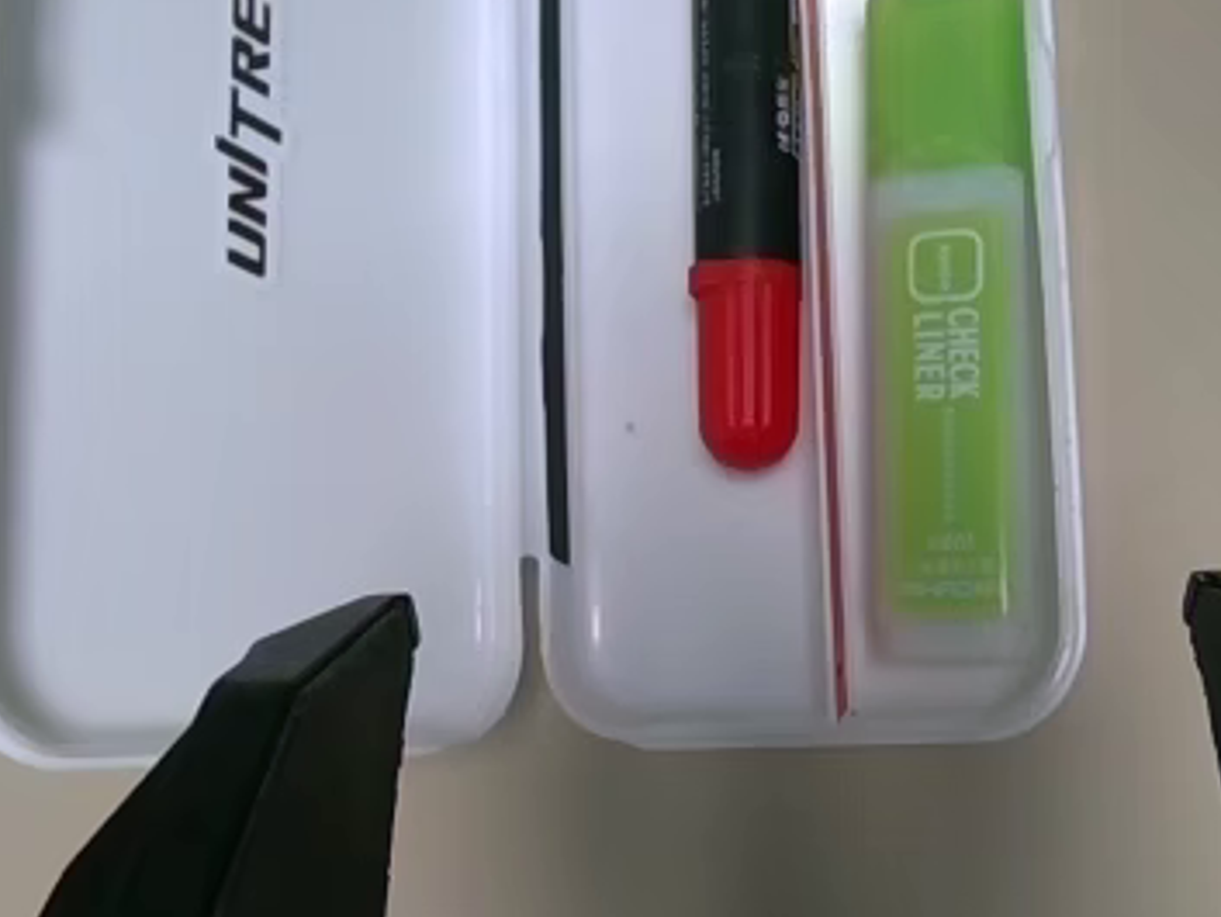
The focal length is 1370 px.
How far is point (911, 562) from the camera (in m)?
0.215
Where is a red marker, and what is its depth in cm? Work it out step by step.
Position in the image: (748, 95)
Edges: (693, 110), (797, 110)
Size in pixels = 797 - 693 = 104 px
Actual size ≈ 1.7 cm
Depth = focal length * actual size / size in pixels = 1370 * 1.7 / 104 = 22.4 cm
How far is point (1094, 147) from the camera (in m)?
0.223
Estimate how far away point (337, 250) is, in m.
0.214
